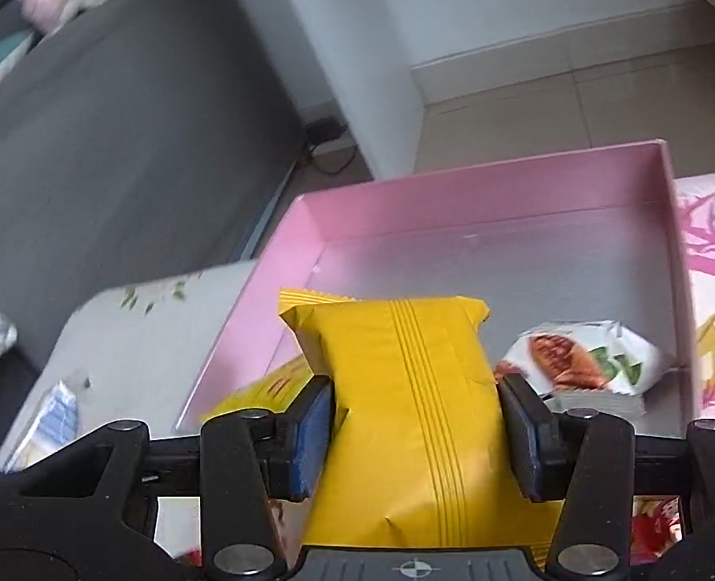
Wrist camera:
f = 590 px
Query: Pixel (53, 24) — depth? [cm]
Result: 74.6 cm.
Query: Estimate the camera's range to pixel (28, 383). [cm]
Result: 55.0 cm.
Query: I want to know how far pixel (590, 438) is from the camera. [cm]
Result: 8.7 cm.
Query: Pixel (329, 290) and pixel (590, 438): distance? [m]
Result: 0.309 m.
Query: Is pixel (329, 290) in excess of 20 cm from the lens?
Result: Yes.
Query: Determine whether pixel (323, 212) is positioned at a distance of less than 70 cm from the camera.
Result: Yes.
